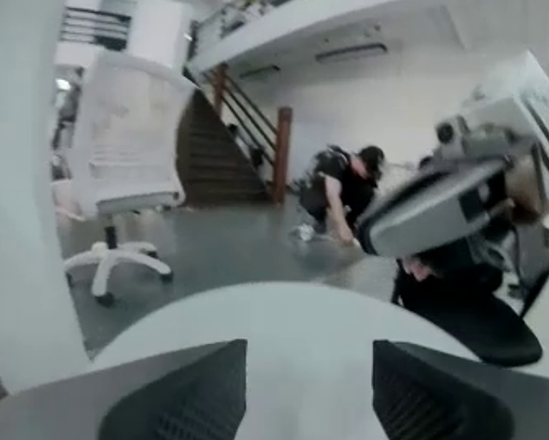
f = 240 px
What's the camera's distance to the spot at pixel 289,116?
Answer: About 117.4 in.
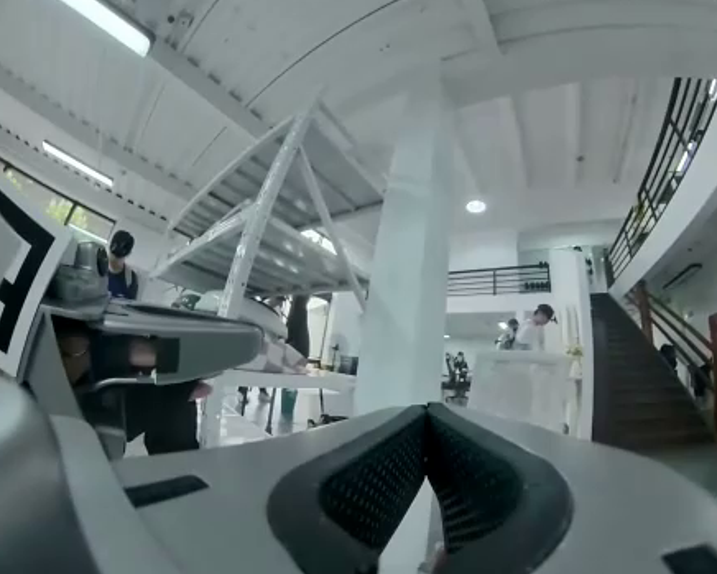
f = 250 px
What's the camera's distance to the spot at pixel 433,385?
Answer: About 31.5 in.
